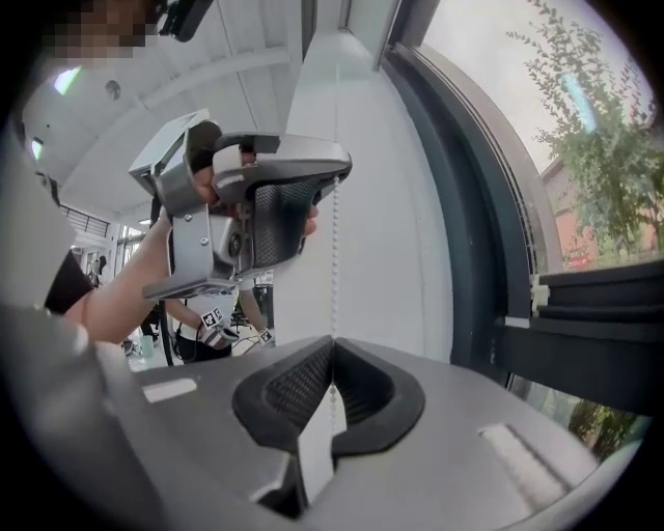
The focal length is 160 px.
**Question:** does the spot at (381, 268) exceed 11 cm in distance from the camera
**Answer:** yes

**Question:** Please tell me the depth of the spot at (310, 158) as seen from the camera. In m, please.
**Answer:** Around 0.096 m.

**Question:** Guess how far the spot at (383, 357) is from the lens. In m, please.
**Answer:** About 0.075 m from the camera.

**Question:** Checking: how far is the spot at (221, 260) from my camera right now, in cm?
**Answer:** The spot at (221, 260) sits about 9.2 cm away.

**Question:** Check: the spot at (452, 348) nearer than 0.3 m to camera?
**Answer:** yes

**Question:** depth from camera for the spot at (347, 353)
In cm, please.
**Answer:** Maybe 8.7 cm.

